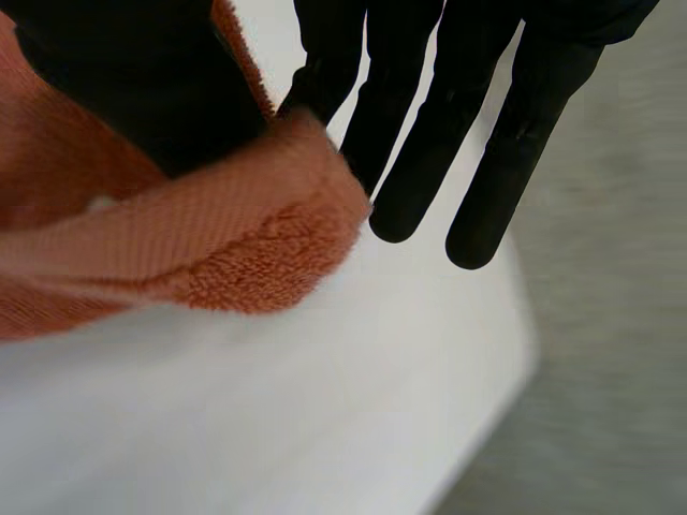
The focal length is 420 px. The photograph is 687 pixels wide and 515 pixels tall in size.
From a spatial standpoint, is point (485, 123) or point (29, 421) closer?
point (29, 421)

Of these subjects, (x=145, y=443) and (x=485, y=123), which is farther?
(x=485, y=123)

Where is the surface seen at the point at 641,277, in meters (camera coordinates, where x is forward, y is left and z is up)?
(0.529, -0.381, -0.030)

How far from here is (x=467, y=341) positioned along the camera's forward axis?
0.491 metres

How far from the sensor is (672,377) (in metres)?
0.533

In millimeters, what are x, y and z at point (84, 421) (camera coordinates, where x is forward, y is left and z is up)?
(205, 125, -82)

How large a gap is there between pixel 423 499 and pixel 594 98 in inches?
19.56

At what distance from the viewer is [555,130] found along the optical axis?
55.2 cm

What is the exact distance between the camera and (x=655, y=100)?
18.83 inches

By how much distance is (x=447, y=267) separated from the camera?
0.486m

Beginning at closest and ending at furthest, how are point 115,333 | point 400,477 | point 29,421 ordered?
point 29,421, point 115,333, point 400,477

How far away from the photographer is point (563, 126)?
0.545 meters

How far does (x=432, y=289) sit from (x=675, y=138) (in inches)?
12.96

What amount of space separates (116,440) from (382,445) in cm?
21.7

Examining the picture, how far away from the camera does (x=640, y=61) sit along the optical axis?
479 mm

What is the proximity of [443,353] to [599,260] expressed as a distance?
0.274 meters

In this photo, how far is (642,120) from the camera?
49.0 cm

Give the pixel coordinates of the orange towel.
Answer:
[216, 247]
